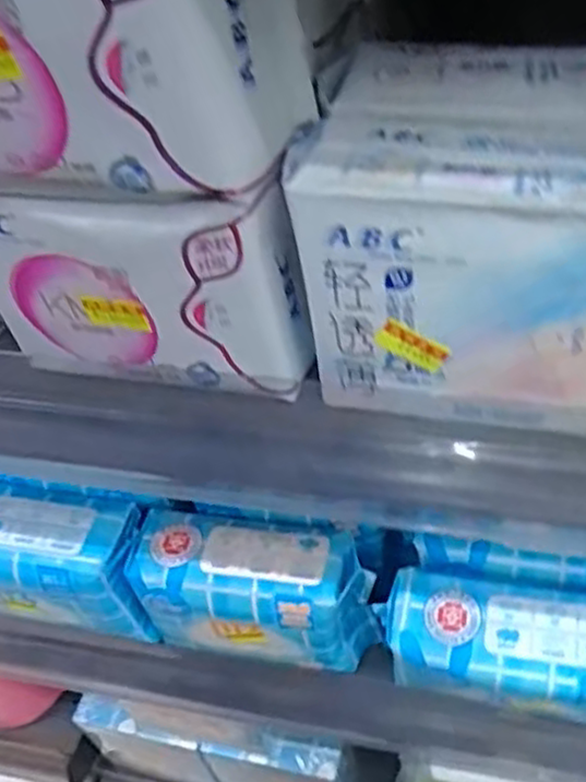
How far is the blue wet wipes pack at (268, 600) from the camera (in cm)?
42.6
